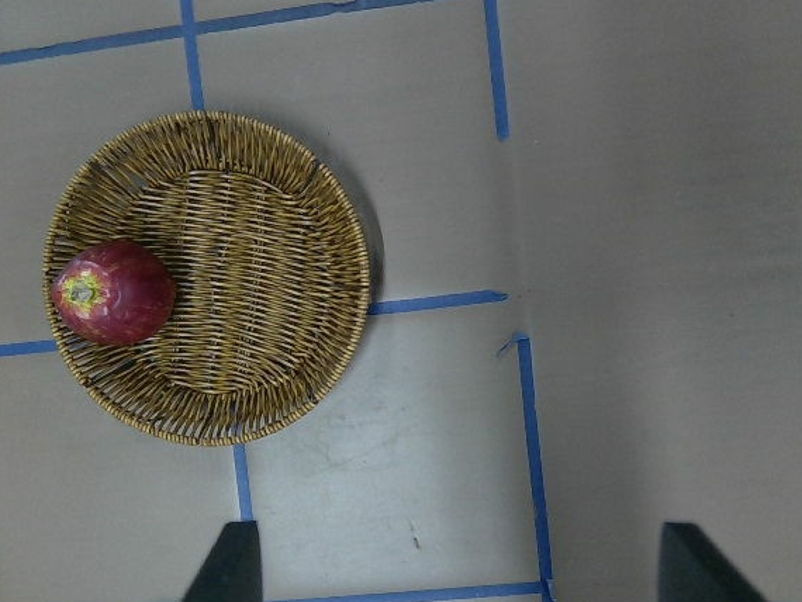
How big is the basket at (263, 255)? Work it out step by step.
True span ≈ 25.2 cm
Edges: (208, 111), (208, 445)
Span in the image = 445 - 111 = 334 px
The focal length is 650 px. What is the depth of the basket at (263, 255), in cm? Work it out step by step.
Depth = focal length × true span / span in the image = 650 × 25.2 / 334 = 49.0 cm
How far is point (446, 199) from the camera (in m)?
0.516
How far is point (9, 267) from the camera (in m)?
0.540
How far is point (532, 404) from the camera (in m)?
0.518
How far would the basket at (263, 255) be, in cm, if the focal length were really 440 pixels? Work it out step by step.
Depth = focal length × true span / span in the image = 440 × 25.2 / 334 = 33.2 cm
